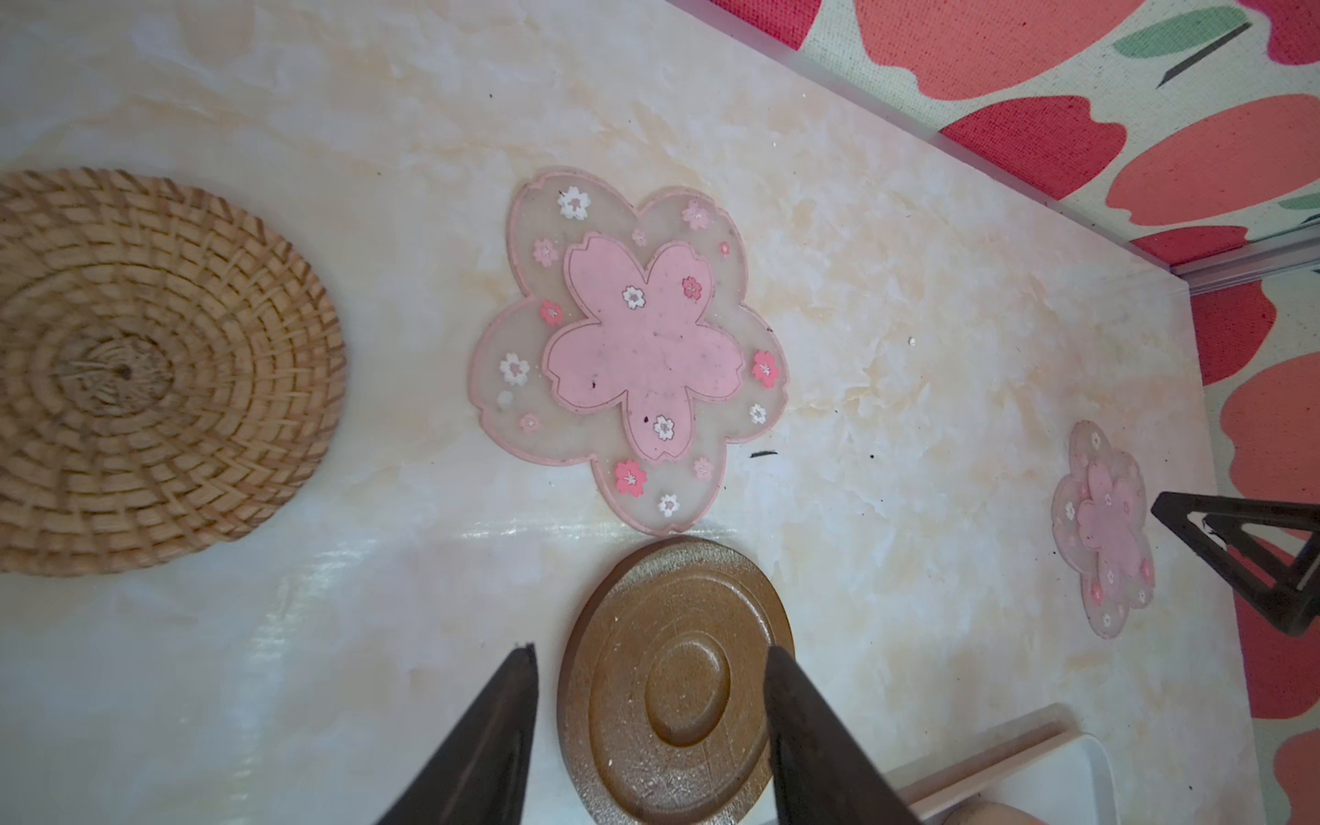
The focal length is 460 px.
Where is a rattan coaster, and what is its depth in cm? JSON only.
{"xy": [172, 345], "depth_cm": 13.8}
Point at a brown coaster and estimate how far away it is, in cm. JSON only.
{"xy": [680, 625], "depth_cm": 19.6}
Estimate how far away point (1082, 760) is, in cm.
30.9
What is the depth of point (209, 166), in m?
0.15
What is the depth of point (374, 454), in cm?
16.0
